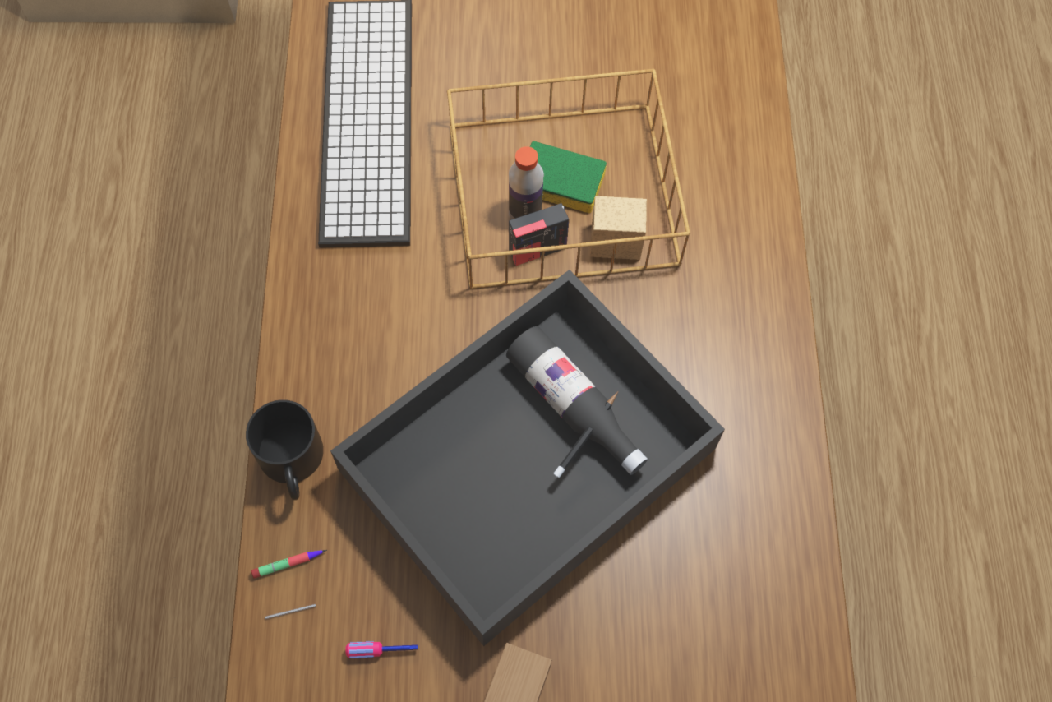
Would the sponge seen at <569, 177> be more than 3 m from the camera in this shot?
no
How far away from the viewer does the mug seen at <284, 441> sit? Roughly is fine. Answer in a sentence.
It's about 1.6 m away.
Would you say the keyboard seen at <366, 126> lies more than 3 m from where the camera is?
no
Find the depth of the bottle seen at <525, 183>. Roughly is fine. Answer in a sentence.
It's 1.6 m away.
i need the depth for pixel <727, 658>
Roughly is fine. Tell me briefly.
Looks like 1.5 m.
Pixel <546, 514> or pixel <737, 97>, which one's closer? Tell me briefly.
pixel <546, 514>
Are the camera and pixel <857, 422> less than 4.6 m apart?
yes
